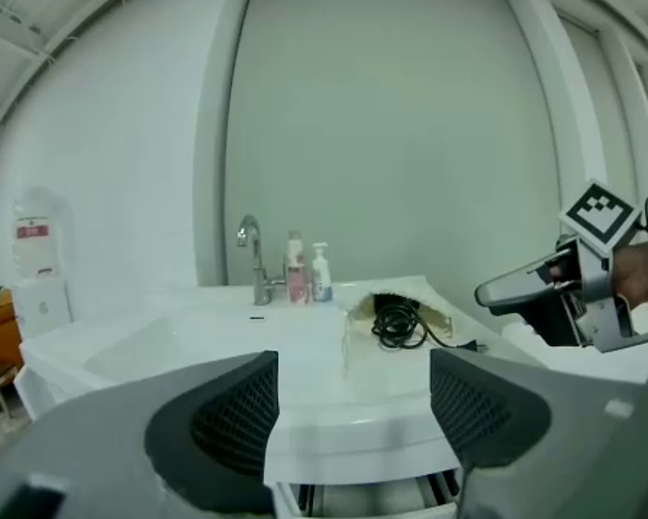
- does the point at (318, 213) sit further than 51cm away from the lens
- yes
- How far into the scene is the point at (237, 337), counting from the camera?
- 57.4cm
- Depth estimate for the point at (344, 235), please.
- 82.1cm
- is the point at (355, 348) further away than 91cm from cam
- no
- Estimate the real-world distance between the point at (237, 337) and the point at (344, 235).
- 50.1cm
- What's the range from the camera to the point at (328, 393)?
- 29.9cm
